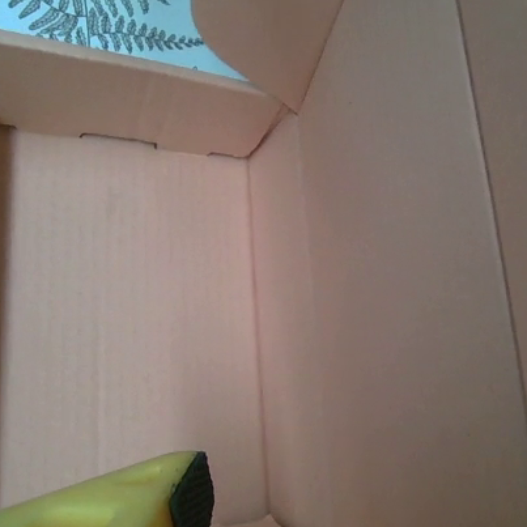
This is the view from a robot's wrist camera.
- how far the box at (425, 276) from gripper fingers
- around 3.9 centimeters
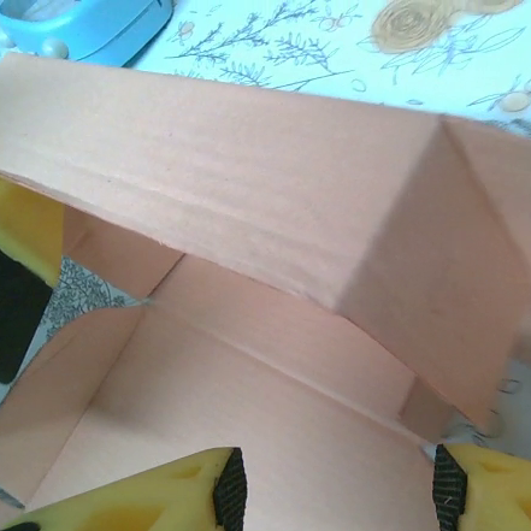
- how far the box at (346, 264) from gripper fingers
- around 4.6 centimeters
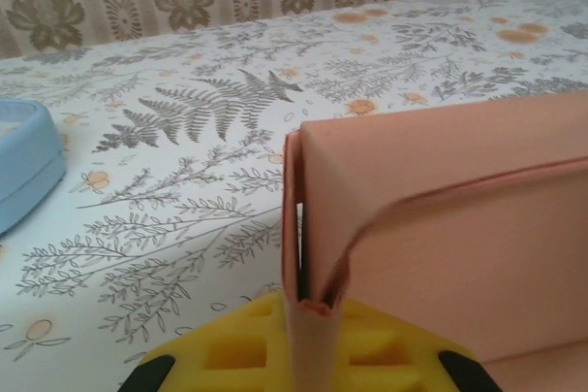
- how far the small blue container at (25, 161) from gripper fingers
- around 16.4 centimeters
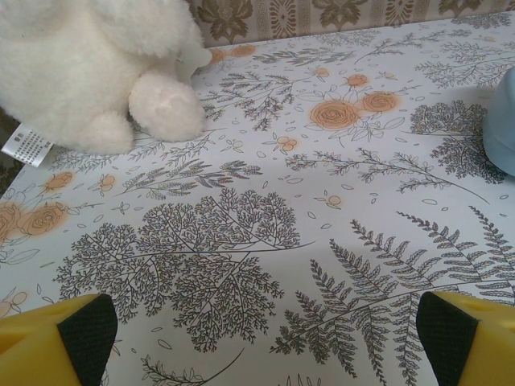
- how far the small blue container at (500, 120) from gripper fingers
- around 18.9 centimeters
